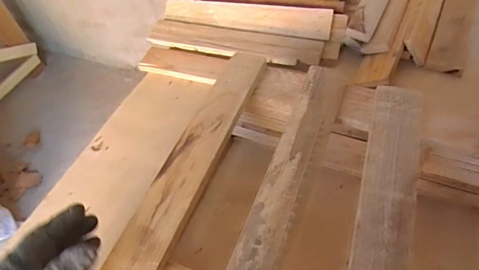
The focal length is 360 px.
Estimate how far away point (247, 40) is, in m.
0.694
